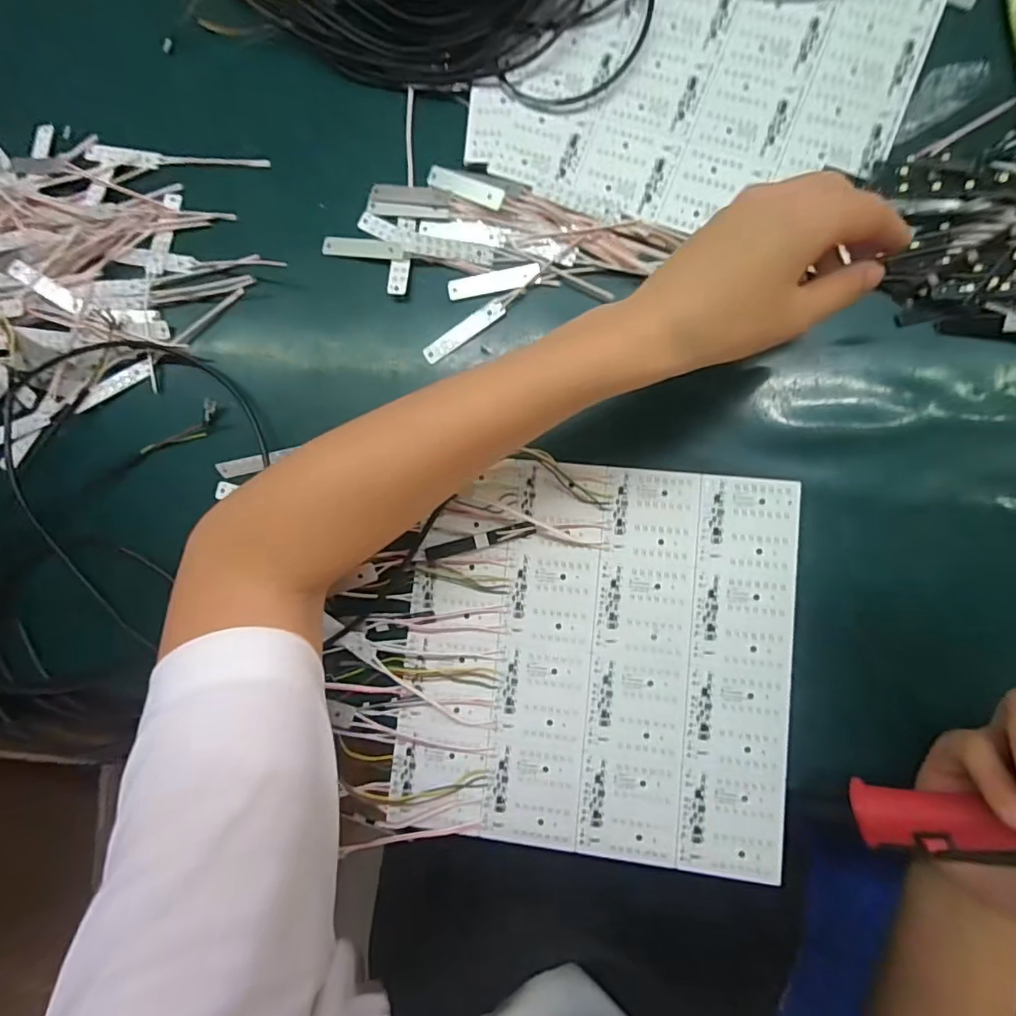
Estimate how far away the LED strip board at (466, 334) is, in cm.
34.8
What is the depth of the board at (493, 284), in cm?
34.5
